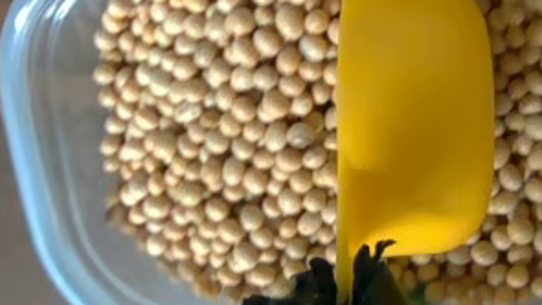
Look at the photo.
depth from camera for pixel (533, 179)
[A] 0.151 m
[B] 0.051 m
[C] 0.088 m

A

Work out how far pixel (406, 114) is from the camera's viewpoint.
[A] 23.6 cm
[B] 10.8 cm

B

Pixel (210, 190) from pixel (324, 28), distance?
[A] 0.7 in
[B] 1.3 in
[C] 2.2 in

C

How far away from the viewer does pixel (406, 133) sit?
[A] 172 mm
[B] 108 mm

B

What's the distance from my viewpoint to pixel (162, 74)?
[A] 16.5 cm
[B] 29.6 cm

A

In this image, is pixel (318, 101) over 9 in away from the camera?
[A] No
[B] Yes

A

